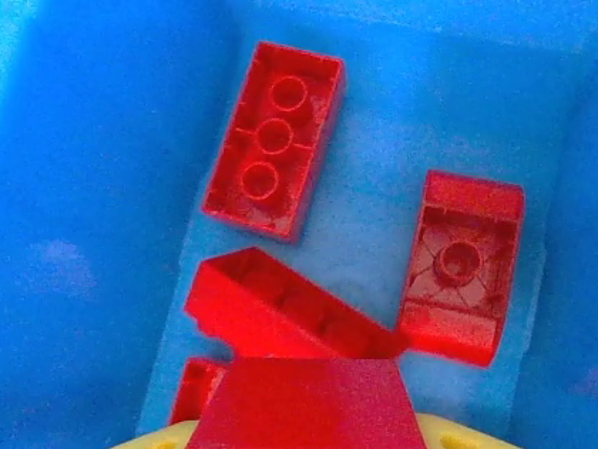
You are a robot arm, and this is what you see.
Prompt: Is the red lego at <305, 446> nearer the camera than pixel <509, 208>, or is it the reverse?
Response: red lego at <305, 446>

Prompt: depth of pixel <36, 39>
Answer in inches.
Response: 4.4

Prompt: Pixel <462, 402> is how far from the camera? Answer in inches.
Response: 7.3

Prompt: What depth would a depth sensor at the camera report for pixel <0, 113>? Answer in inches.
Response: 4.2

Prompt: Taking depth into account, what's the distance between the red lego at <305, 446> and pixel <0, 113>? Answer in inches.
Response: 3.4

